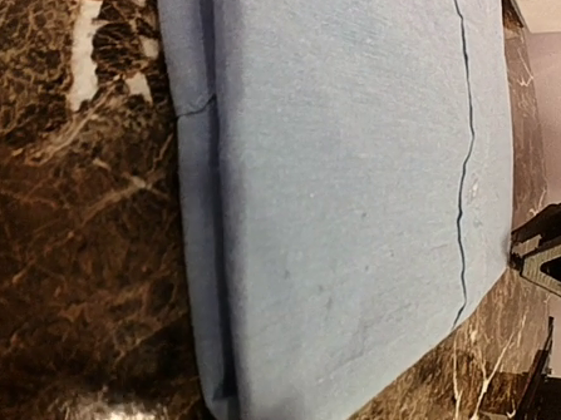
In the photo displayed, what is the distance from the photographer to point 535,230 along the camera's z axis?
0.959 ft

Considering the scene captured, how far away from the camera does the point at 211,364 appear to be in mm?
96

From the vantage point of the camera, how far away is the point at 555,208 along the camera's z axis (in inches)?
11.68

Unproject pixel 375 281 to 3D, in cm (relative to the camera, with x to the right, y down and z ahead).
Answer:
(3.2, 2.4, 14.0)

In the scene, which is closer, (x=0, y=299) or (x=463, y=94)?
(x=0, y=299)

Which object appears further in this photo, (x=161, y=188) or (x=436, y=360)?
(x=436, y=360)

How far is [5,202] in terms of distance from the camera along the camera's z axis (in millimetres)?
66

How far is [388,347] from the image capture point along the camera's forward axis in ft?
0.495

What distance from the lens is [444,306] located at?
0.192 meters

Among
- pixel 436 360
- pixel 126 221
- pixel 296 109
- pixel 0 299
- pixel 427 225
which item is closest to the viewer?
pixel 0 299

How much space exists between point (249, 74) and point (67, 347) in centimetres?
7.2

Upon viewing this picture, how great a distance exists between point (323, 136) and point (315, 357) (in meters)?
0.062

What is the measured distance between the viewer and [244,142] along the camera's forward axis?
0.097m

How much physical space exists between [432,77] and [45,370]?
0.597 ft

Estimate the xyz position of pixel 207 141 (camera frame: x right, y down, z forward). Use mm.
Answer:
(-16, -16, 95)

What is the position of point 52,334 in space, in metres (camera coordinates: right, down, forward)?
(-0.043, 0.023, 0.070)

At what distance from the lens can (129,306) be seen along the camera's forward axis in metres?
0.084

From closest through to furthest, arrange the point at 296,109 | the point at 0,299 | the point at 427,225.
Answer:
the point at 0,299
the point at 296,109
the point at 427,225

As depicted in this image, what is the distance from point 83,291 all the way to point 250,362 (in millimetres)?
43

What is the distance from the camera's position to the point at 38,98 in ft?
0.234

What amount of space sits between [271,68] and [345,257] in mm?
59

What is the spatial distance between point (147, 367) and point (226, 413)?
0.025 metres
